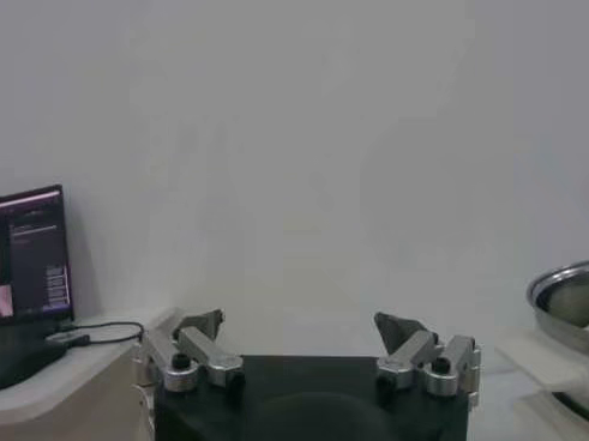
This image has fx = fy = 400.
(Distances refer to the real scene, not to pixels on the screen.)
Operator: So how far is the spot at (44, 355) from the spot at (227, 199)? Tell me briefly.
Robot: Estimated: 0.36 meters.
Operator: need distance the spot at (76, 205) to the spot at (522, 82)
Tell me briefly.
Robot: Around 0.81 meters.
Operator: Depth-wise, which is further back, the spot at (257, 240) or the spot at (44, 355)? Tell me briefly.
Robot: The more distant is the spot at (257, 240).
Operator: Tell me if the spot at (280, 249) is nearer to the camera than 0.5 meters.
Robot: No
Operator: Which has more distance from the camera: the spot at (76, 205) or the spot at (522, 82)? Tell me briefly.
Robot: That would be the spot at (76, 205).
